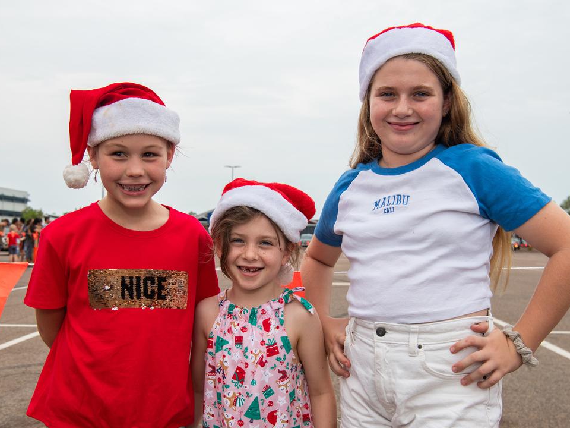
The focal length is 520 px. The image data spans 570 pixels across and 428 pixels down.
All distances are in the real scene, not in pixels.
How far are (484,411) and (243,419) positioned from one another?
35.5 inches

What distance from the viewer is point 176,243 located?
6.83 feet

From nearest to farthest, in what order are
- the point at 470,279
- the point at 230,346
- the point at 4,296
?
the point at 470,279
the point at 230,346
the point at 4,296

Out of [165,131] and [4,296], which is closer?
[165,131]

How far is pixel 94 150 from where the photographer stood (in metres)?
2.10

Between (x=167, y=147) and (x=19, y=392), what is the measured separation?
10.2ft

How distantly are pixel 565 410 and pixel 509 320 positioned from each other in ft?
11.5

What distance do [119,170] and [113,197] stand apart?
0.48 feet

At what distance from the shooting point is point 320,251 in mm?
2361

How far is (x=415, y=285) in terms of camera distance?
175cm

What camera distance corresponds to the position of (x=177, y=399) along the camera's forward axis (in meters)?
2.00

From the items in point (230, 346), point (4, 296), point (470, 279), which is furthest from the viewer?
point (4, 296)

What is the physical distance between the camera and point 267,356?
6.88 feet

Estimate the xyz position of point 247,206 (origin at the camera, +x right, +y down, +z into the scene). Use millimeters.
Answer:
(-164, -32, 2239)

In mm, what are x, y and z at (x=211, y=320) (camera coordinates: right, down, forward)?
(-318, 458, 2207)

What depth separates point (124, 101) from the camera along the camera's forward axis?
6.59 feet

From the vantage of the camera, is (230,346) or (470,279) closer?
(470,279)

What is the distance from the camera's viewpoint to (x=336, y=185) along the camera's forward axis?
2209 mm

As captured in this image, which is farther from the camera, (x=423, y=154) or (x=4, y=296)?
(x=4, y=296)

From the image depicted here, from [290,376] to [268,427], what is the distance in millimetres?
212

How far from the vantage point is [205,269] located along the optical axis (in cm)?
225

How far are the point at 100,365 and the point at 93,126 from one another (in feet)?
3.05

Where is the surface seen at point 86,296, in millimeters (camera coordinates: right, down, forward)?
(-765, 317, 1960)
